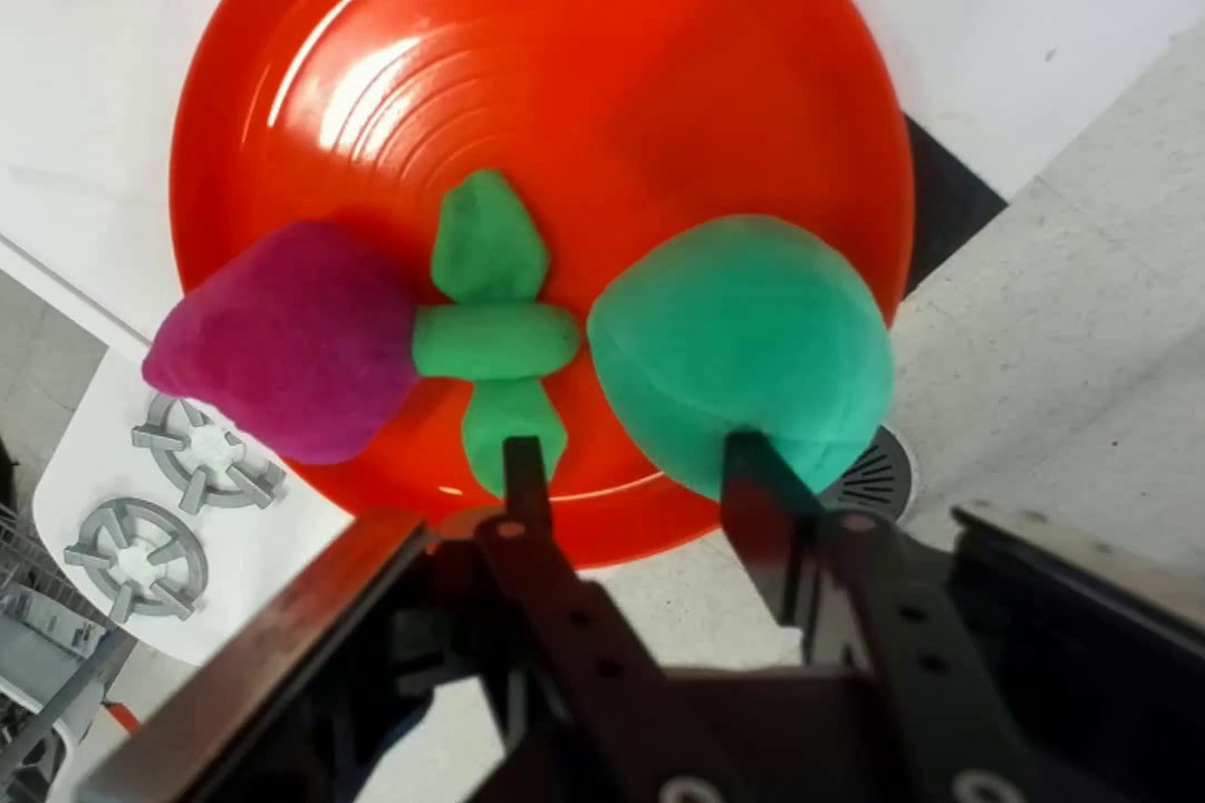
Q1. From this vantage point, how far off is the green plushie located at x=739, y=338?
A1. 6.4in

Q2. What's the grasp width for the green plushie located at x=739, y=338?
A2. 2.3in

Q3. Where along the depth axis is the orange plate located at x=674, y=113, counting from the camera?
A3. 7.8in

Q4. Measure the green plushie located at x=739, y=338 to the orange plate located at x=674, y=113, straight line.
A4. 2.7in

